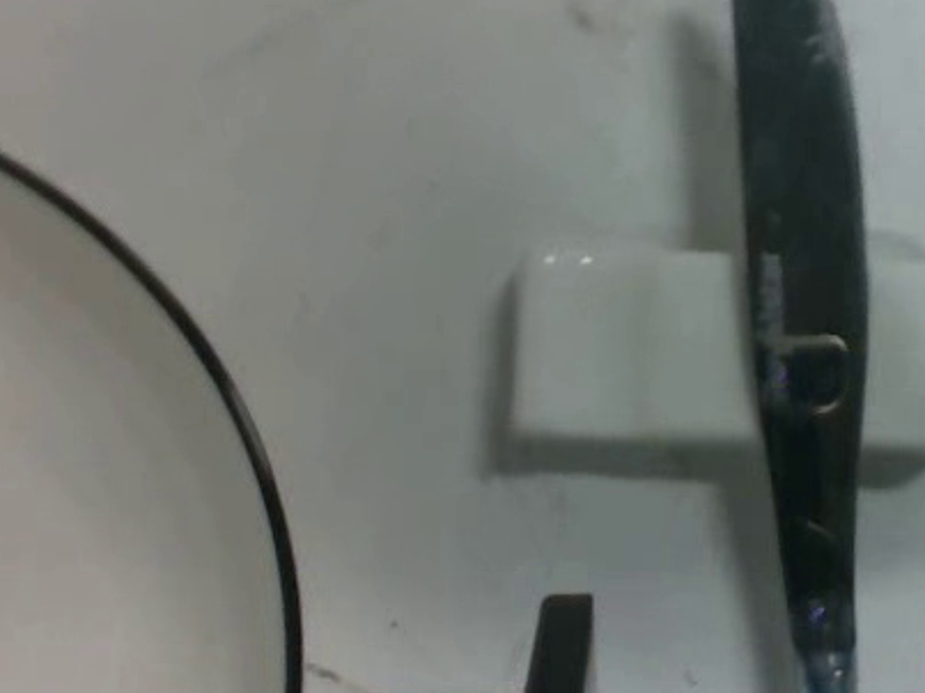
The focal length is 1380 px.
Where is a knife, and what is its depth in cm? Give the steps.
Position in the image: (795, 180)
Opposite edges: (754, 373), (866, 367)
Span in pixels = sqrt((866 - 754)^2 + (373 - 367)^2) = 112 px
Real span: about 1.7 cm
Distance from the camera = focal length * real span / span in pixels = 1380 * 1.7 / 112 = 20.9 cm
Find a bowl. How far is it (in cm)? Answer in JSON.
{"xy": [63, 595], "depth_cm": 22.1}
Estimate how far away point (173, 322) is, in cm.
22.3
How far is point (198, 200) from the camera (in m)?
0.23
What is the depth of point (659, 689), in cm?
22.5
